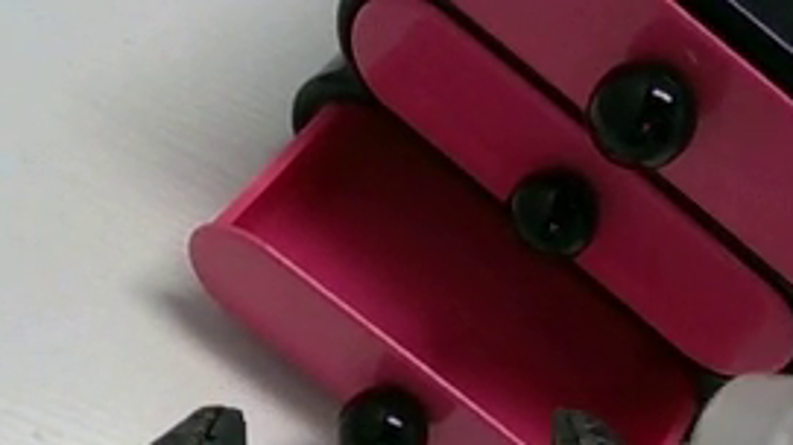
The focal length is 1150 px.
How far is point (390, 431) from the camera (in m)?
0.372
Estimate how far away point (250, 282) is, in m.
0.386
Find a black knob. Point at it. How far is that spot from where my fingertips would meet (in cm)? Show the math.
Where the fingertips would meet: at (393, 433), depth ≈ 14.9 cm
Black knob: at (642, 115), depth ≈ 31.2 cm
Ahead = object depth - fingertip depth = 31.2 - 14.9 = 16.3 cm
Right of the fingertips ≈ 6.2 cm
Down from the fingertips ≈ -6.8 cm
Distance = √(ahead² + right² + down²) = √(16.3² + 6.2² + (-6.8)²) = 18.7 cm
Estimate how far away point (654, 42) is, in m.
0.315
